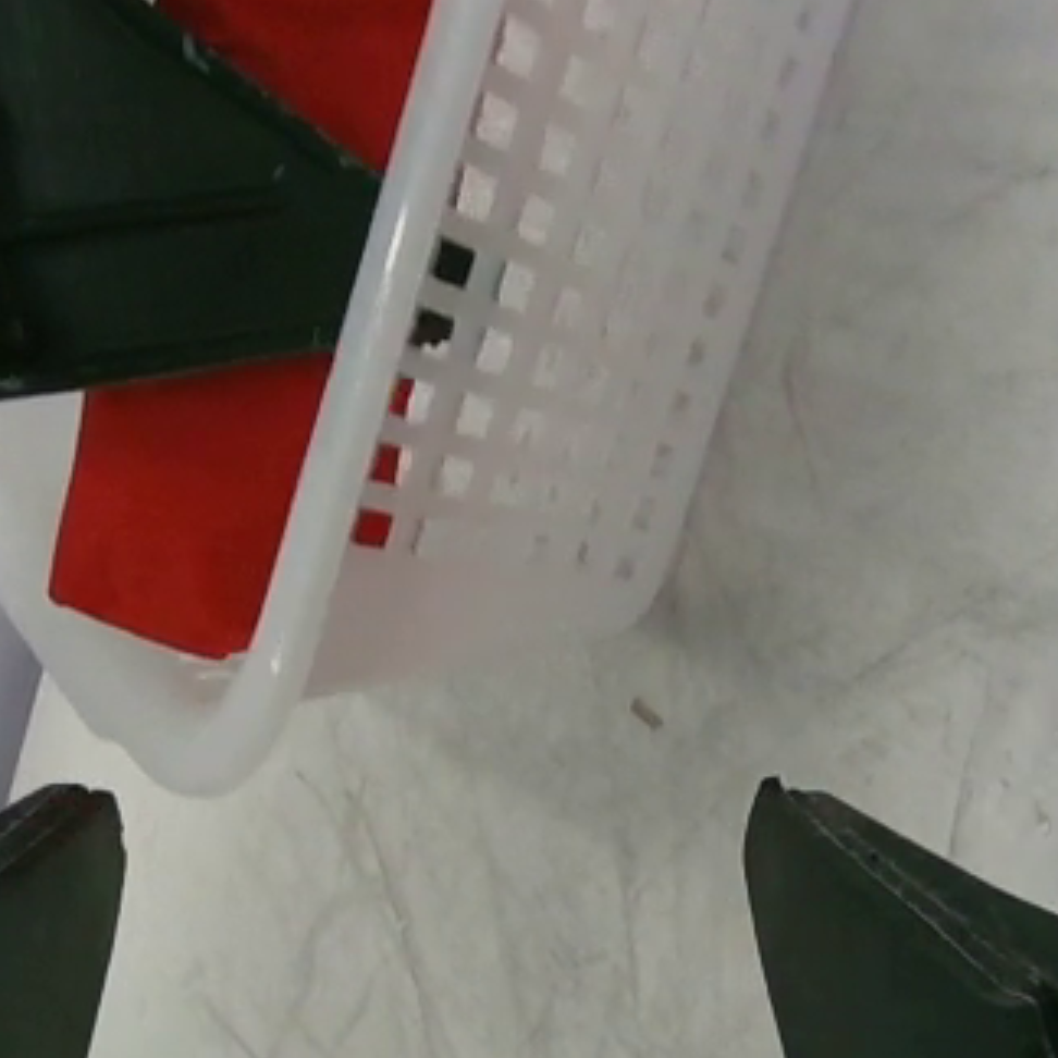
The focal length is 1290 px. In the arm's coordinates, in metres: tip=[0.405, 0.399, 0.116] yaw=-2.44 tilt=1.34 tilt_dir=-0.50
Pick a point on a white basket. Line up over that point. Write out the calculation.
White basket: pixel (641, 11)
Where the gripper would land: (969, 851)
Gap right in the picture ≈ 0.003 m
Gap up in the picture ≈ 0.127 m
Picture right, in the arm's axes = (cos(yaw), sin(yaw)) = (cos(-2.44), sin(-2.44)) = (-0.764, -0.645)
Picture up, in the arm's axes = (-sin(yaw), cos(yaw)) = (0.645, -0.764)
Move = gap right × picture right + gap up × picture up = 0.003 × (-0.764, -0.645) + 0.127 × (0.645, -0.764) = (0.080, -0.099) m
Target = tip + move = (0.405, 0.399) + (0.080, -0.099) = (0.485, 0.300) m
Length of the move = √(0.080² + (-0.099)²) = 0.127 m
Lined up before the move (within 0.02 m)? 0.127 ≥ 0.02, so no
